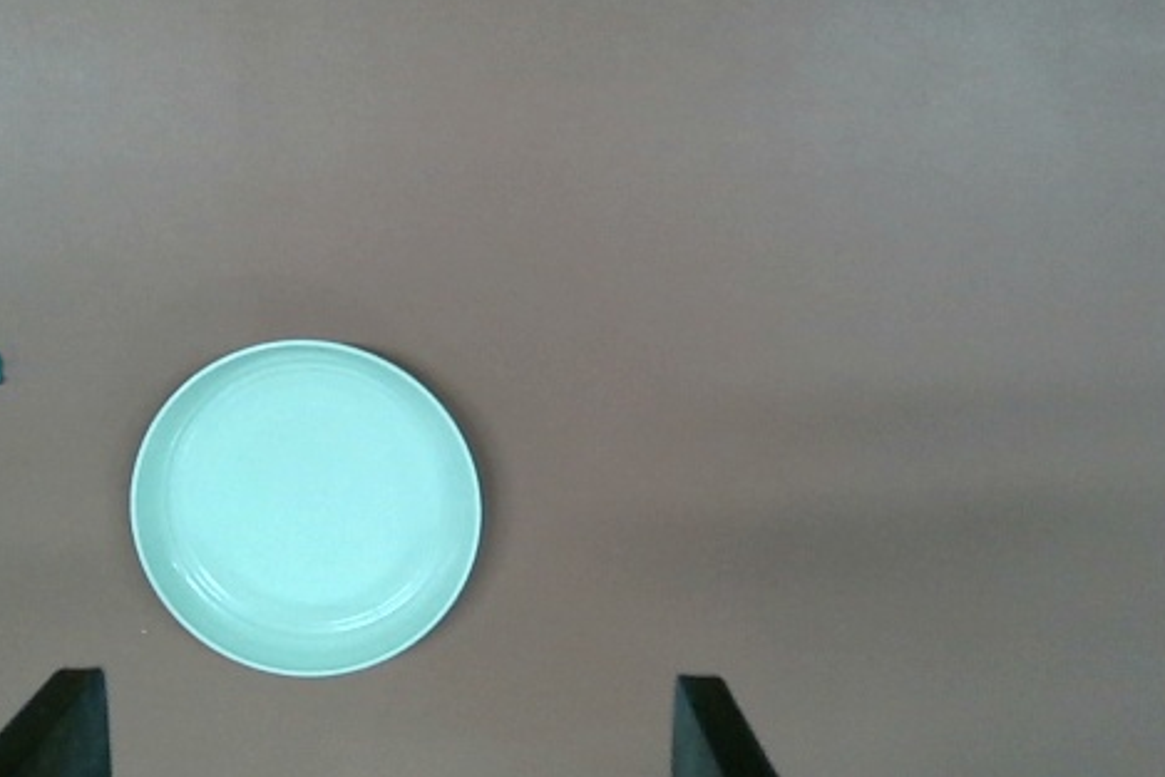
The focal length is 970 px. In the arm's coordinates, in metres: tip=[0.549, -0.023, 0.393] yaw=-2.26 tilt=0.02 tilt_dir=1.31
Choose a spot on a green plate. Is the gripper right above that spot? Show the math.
Green plate: pixel (304, 510)
Spot straight below the gripper: (448, 365)
Offset right in the image ≈ -0.087 m
Offset up in the image ≈ -0.085 m
Image right, in the arm's axes = (cos(yaw), sin(yaw)) = (cos(-2.26), sin(-2.26)) = (-0.636, -0.772)
Image up, in the arm's axes = (-sin(yaw), cos(yaw)) = (0.772, -0.636)
Move = offset right · image right + offset up · image up = -0.087 · (-0.636, -0.772) + (-0.085) · (0.772, -0.636) = (-0.010, 0.121) m
Target = tip + move = (0.549, -0.023) + (-0.010, 0.121) = (0.539, 0.098) m
Length of the move = √((-0.010)² + 0.121²) = 0.121 m
Lined up (within 0.02 m)? 0.121 ≥ 0.02, so no
